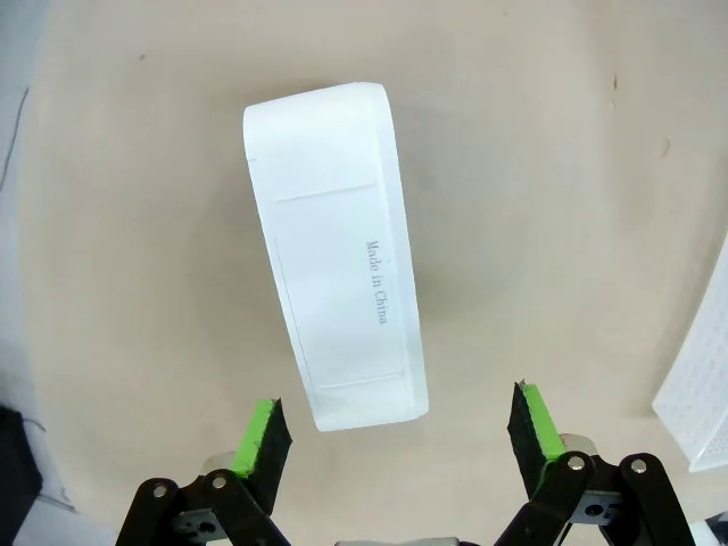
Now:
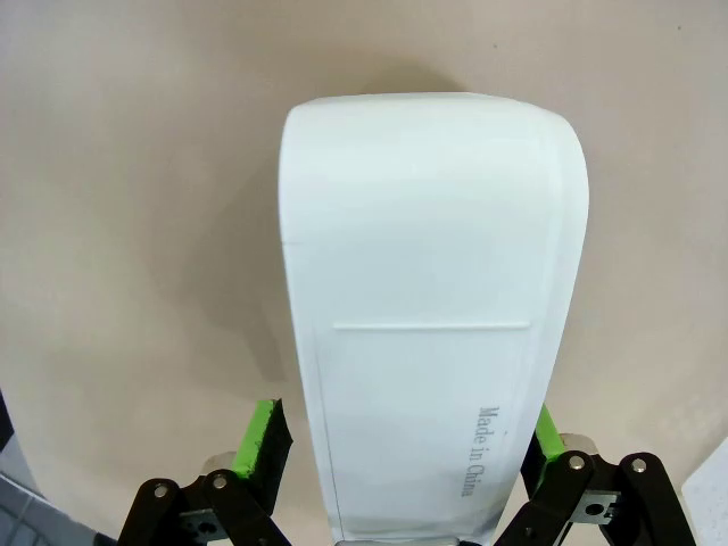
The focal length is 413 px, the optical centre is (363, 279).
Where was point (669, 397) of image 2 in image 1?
[598, 305]
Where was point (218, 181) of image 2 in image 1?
[208, 180]
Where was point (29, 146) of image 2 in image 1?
[66, 177]
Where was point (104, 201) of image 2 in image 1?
[128, 208]
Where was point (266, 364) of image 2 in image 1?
[256, 314]
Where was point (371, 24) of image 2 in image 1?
[290, 64]
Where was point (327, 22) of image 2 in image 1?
[262, 68]
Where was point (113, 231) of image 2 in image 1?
[136, 229]
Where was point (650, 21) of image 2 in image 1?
[480, 14]
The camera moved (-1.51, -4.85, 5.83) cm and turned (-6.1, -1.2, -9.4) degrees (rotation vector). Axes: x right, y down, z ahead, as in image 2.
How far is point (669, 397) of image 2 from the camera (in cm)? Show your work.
In image 1: (598, 305)
Lens distortion: too large to triangulate
Depth by eye ≈ 17.7 cm
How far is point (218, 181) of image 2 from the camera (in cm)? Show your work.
In image 1: (208, 180)
Lens distortion: too large to triangulate
Depth by eye ≈ 12.8 cm
